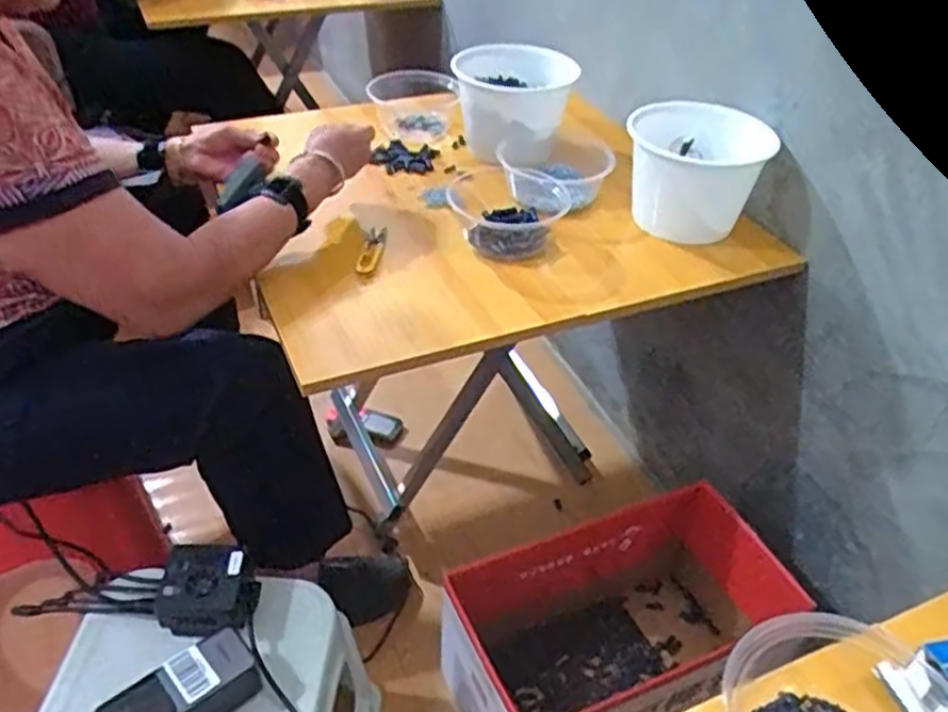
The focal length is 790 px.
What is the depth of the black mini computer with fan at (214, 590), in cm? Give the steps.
Edges: (157, 591), (260, 591)
Actual span: about 10.5 cm
Span in pixels = 260 - 157 = 103 px
Depth = focal length * actual span / span in pixels = 790 * 10.5 / 103 = 80.5 cm
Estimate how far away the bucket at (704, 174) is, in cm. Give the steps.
Edges: (632, 147), (781, 147)
Actual span: about 18.6 cm
Span in pixels = 781 - 632 = 149 px
Depth = focal length * actual span / span in pixels = 790 * 18.6 / 149 = 98.6 cm
